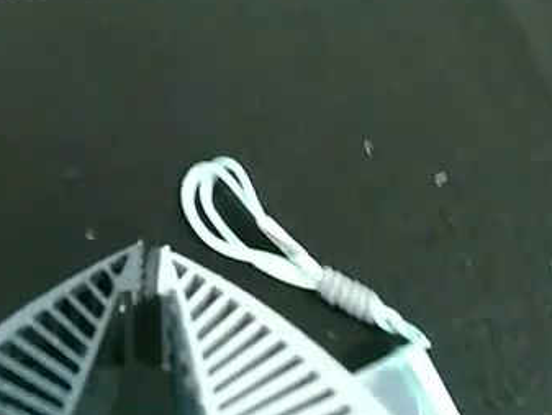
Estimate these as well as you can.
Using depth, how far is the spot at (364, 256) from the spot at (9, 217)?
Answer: ~19.3 cm
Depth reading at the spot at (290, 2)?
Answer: ~46.9 cm
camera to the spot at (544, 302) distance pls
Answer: ~41.8 cm
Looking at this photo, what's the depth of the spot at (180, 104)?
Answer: ~43.2 cm
